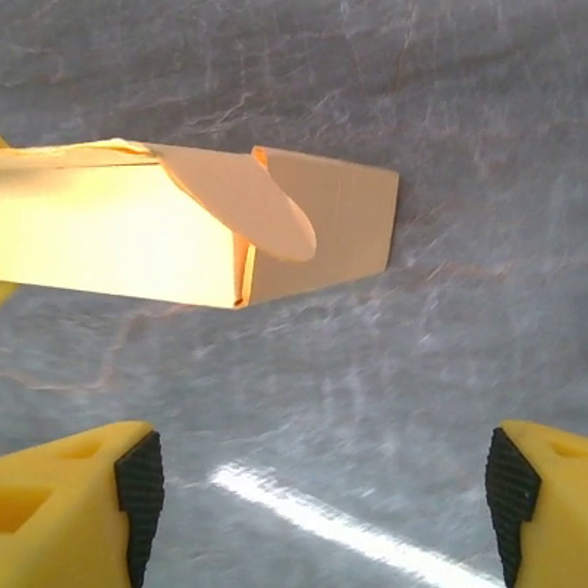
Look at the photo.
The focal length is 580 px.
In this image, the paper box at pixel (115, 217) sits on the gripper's left.
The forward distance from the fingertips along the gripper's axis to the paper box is 8.1 centimetres.
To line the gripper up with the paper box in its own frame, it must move 0.4 centimetres up.
